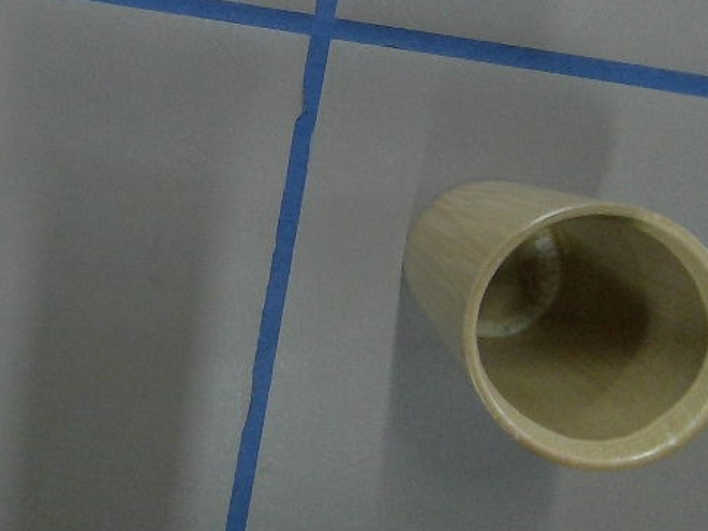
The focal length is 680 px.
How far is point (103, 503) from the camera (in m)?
0.35
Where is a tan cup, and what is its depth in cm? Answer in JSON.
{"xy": [579, 307], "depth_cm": 30.6}
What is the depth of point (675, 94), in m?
0.33
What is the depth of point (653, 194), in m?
0.33
